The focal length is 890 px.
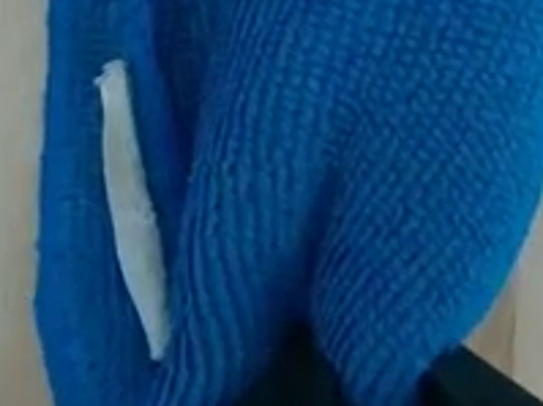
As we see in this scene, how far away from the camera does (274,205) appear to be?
0.301ft

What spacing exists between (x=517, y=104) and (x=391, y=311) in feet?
0.09

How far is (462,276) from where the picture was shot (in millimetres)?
91

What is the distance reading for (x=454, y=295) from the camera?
0.295 feet

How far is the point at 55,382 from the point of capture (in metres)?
0.10

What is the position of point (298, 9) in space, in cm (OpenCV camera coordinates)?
(0.3, -2.0, 9.3)

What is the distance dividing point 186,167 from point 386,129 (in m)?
0.02

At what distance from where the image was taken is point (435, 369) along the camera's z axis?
3.66 inches

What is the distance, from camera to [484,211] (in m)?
0.09

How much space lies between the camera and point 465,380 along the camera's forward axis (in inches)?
3.51

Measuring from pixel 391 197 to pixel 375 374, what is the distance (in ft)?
0.06

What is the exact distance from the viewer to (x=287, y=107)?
0.09 m

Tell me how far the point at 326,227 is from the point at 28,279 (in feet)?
0.12

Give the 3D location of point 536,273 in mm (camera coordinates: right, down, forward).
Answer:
(35, 9, 115)

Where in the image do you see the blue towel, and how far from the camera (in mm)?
[342,77], 92 mm
